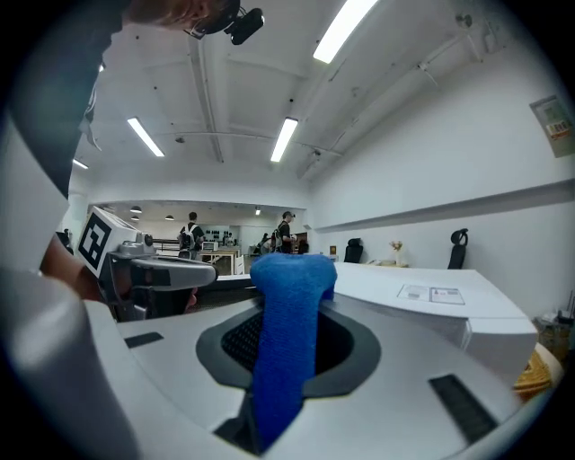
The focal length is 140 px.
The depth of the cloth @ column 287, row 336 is 0.07 m.
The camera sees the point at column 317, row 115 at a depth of 1.96 m.
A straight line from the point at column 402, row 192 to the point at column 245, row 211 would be 4.44 m long.
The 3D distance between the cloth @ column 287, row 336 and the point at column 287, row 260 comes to 0.05 m.
